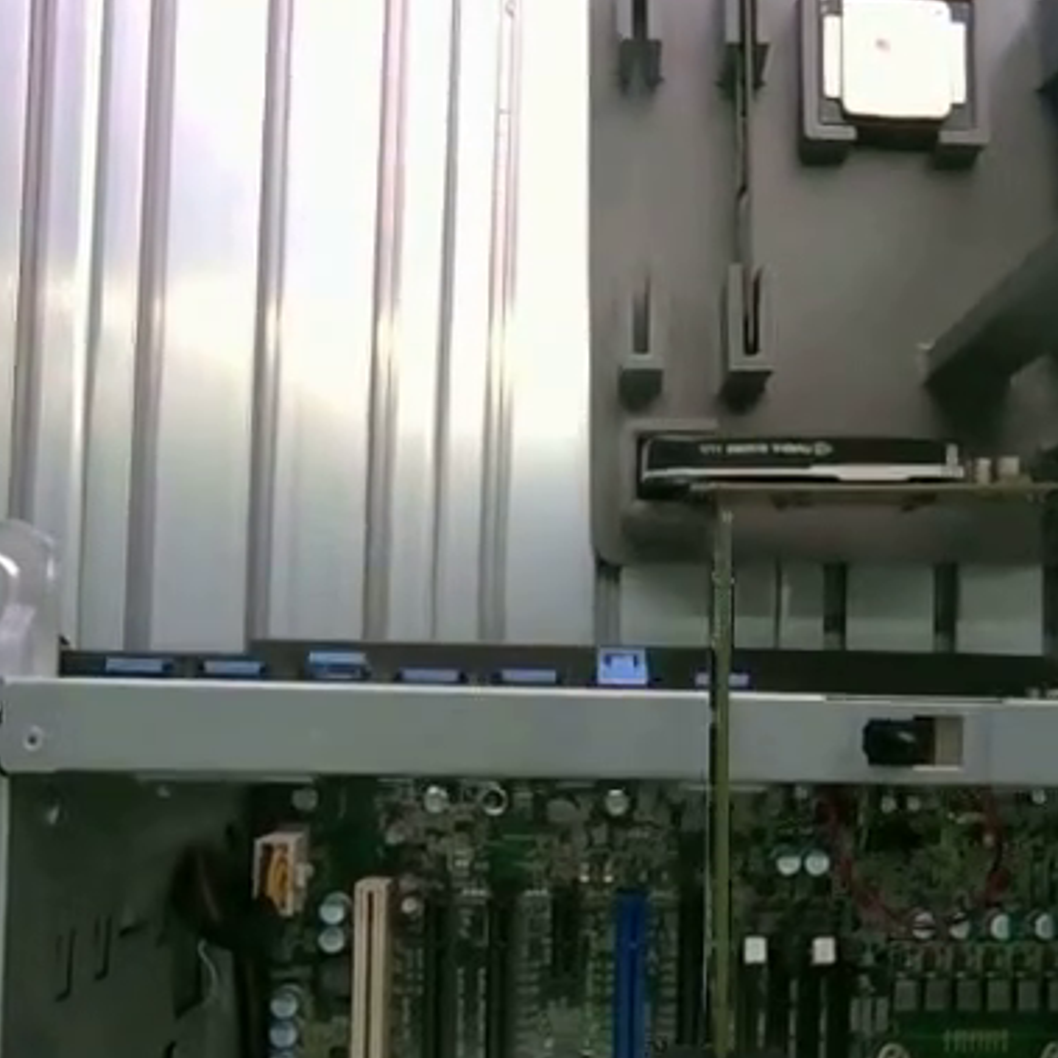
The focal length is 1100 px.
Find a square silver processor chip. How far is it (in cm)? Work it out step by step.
Position in the image: (894, 48)
Edge pixels: (824, 60), (964, 60)
Span in pixels = 964 − 824 = 140 px
Physical span ≈ 4.9 cm
Distance from the camera = focal length × physical span / span in pixels = 1100 × 4.9 / 140 = 38.5 cm
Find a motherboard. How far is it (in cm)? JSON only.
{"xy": [489, 950], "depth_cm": 35.8}
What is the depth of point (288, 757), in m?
0.208
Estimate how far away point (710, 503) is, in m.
0.326
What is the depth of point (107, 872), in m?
0.252
